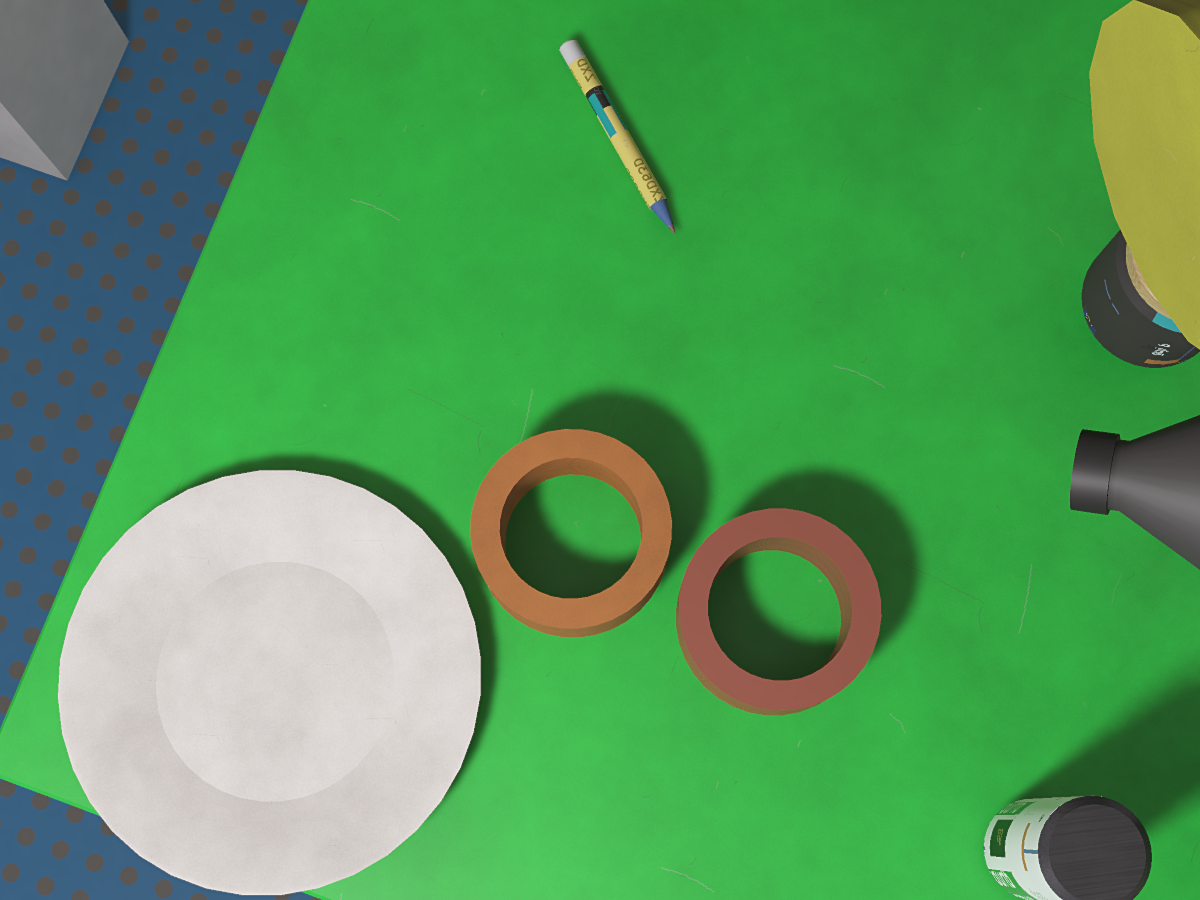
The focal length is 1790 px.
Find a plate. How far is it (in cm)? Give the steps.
Location: (269, 682)
Edge pixels: (59, 683), (479, 683)
Span in the image = 479 - 59 = 420 px
Real span ≈ 22.6 cm
Depth = focal length × real span / span in the image = 1790 × 22.6 / 420 = 96.3 cm
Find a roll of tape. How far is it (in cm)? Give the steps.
Location: (823, 556)
Edge pixels: (778, 509), (778, 714)
Span in the image = 714 - 509 = 205 px
Real span ≈ 10.8 cm
Depth = focal length × real span / span in the image = 1790 × 10.8 / 205 = 94.3 cm
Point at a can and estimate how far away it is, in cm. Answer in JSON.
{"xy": [1068, 849], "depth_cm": 83.1}
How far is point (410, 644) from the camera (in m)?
0.979
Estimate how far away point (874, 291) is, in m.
1.026
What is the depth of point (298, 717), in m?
0.976
